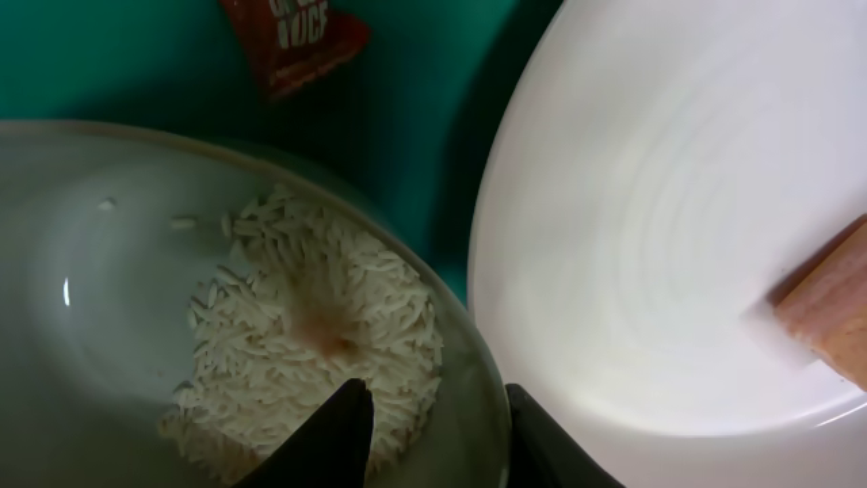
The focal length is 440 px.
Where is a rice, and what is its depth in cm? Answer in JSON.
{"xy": [327, 277], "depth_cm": 10.0}
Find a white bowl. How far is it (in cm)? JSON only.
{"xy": [100, 270], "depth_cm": 10.2}
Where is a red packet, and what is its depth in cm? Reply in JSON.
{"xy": [302, 38], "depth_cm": 8.0}
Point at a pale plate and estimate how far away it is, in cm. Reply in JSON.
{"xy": [675, 176], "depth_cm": 10.7}
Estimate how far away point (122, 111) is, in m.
0.094
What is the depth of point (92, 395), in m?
0.110
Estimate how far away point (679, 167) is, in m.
0.106
